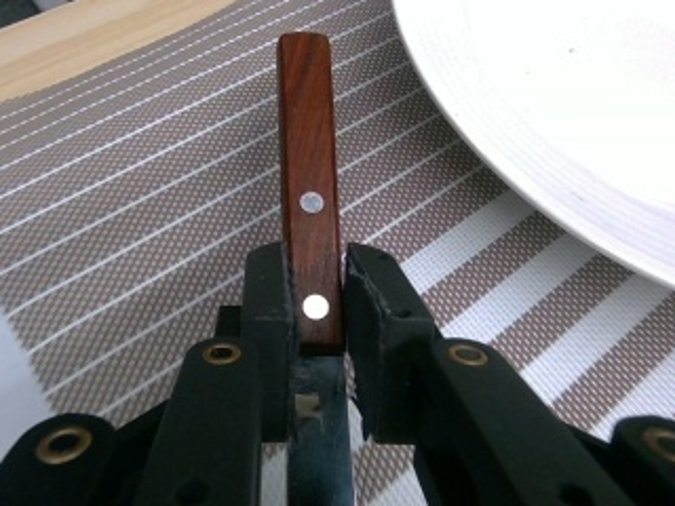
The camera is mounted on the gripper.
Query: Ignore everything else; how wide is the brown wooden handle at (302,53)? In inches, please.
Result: 0.5 inches.
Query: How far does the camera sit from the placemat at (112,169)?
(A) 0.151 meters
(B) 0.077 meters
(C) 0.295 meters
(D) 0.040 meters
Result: A
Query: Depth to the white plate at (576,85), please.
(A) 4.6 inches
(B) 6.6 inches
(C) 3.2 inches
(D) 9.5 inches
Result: B
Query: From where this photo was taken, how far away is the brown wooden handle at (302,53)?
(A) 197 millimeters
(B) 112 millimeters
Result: B
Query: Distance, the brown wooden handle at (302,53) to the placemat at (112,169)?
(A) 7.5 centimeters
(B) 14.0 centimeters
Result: A
